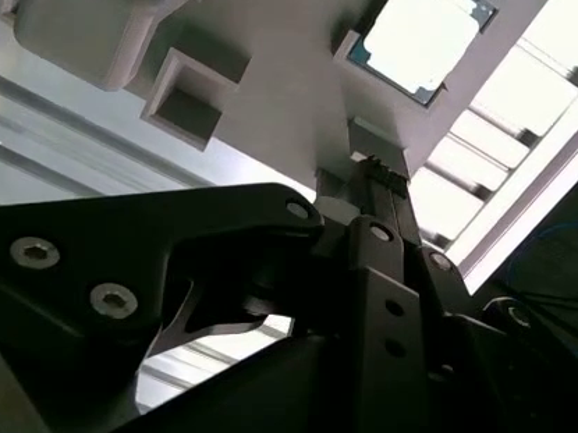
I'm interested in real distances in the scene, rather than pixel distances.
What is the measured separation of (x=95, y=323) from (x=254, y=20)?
224mm

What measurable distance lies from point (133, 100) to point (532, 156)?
22.1 centimetres

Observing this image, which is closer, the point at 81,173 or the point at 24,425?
the point at 24,425

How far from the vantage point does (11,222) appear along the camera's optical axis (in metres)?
0.08

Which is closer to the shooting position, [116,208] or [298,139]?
[116,208]

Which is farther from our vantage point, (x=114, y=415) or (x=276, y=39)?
(x=276, y=39)

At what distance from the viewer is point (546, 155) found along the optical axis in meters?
0.30

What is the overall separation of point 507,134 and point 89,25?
231 mm

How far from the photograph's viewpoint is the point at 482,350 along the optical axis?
93 mm

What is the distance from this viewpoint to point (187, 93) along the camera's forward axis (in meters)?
0.29

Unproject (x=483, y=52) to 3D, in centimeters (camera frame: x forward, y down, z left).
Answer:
(26.8, -8.1, -9.6)

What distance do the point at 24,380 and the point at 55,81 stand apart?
0.26m

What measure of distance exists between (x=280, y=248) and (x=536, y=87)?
226 millimetres

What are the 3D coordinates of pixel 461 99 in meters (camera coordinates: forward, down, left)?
(0.281, -0.060, -0.089)

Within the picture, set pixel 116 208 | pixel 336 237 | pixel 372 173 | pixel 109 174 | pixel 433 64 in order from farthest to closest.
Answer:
pixel 109 174 > pixel 433 64 > pixel 372 173 > pixel 336 237 > pixel 116 208

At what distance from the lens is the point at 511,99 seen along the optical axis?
0.29 m

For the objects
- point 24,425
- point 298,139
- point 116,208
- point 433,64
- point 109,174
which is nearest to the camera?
point 24,425

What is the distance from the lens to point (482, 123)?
0.964ft

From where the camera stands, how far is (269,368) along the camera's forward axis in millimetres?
80

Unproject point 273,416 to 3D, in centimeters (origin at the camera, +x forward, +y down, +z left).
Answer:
(7.2, 2.6, 0.2)

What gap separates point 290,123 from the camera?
11.58 inches

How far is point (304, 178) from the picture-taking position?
1.021 feet

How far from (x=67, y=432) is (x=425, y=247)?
0.09 metres
